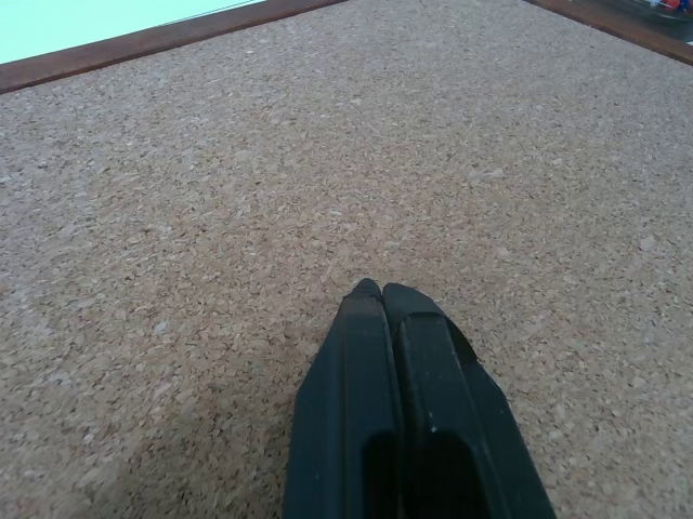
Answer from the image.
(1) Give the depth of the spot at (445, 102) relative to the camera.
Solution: 17.0 cm.
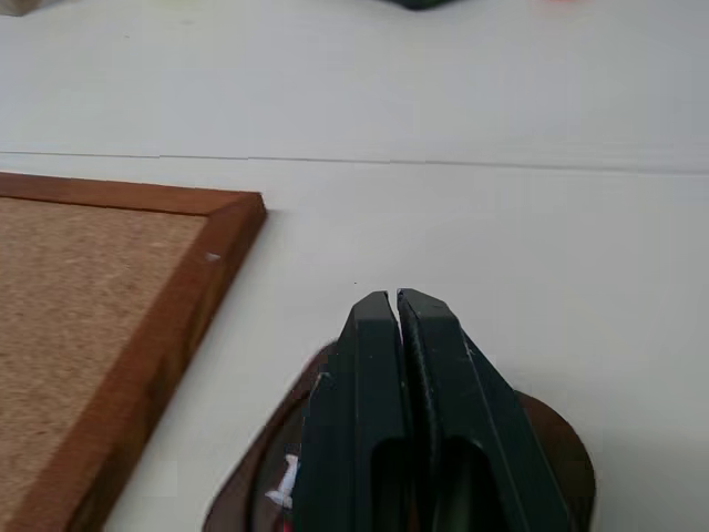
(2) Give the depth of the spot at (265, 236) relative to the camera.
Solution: 20.6 cm.
